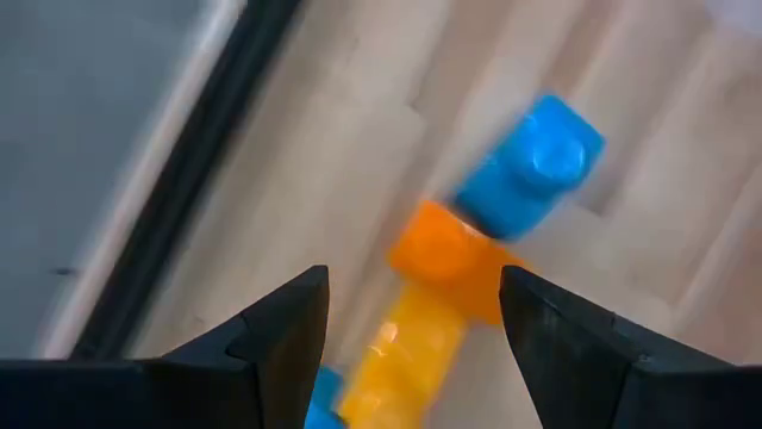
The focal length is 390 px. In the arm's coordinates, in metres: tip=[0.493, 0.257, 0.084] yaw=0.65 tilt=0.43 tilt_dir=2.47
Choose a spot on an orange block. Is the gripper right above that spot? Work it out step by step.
Orange block: at (445, 256)
Spot straight below the gripper: (422, 272)
Gap right in the picture ≈ 0.010 m
Gap up in the picture ≈ 0.006 m
Picture right, in the arm's axes = (cos(yaw), sin(yaw)) = (cos(0.65), sin(0.65)) = (0.796, 0.605)
Picture up, in the arm's axes = (-sin(yaw), cos(yaw)) = (-0.605, 0.796)
Move = gap right × picture right + gap up × picture up = 0.010 × (0.796, 0.605) + 0.006 × (-0.605, 0.796) = (0.004, 0.011) m
Target = tip + move = (0.493, 0.257) + (0.004, 0.011) = (0.497, 0.268) m
Length of the move = √(0.004² + 0.011²) = 0.012 m
Lined up (within 0.02 m)? 0.012 < 0.02, so yes
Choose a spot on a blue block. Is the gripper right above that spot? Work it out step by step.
Blue block: at (536, 167)
Spot straight below the gripper: (422, 272)
Gap right in the picture ≈ 0.042 m
Gap up in the picture ≈ 0.039 m
Picture right, in the arm's axes = (cos(yaw), sin(yaw)) = (cos(0.65), sin(0.65)) = (0.796, 0.605)
Picture up, in the arm's axes = (-sin(yaw), cos(yaw)) = (-0.605, 0.796)
Move = gap right × picture right + gap up × picture up = 0.042 × (0.796, 0.605) + 0.039 × (-0.605, 0.796) = (0.010, 0.056) m
Target = tip + move = (0.493, 0.257) + (0.010, 0.056) = (0.503, 0.313) m
Length of the move = √(0.010² + 0.056²) = 0.057 m
Lined up (within 0.02 m)? 0.057 ≥ 0.02, so no
